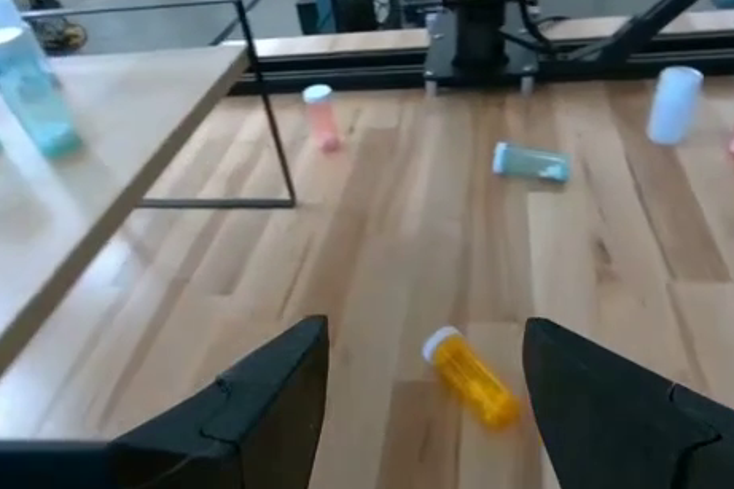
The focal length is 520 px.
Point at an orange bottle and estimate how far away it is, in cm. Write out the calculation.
Pixel: (446, 351)
Edge pixels: (432, 334), (512, 421)
Apparent size = √((512 - 432)² + (421 - 334)²) = 118 px
Physical size ≈ 6.6 cm
Distance = focal length × physical size / apparent size = 520 × 6.6 / 118 = 29.1 cm
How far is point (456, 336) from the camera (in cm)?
30.8
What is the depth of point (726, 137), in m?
0.457
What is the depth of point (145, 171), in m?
0.264
